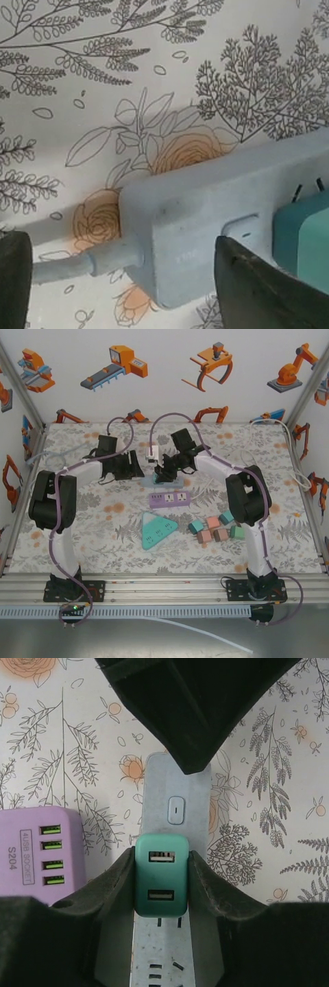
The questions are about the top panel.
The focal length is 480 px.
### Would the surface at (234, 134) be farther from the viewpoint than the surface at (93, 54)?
Yes.

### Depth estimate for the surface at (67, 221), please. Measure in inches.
6.7 inches.

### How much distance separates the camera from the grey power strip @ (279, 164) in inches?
7.3 inches or so.

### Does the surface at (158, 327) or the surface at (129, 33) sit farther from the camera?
The more distant is the surface at (158, 327).

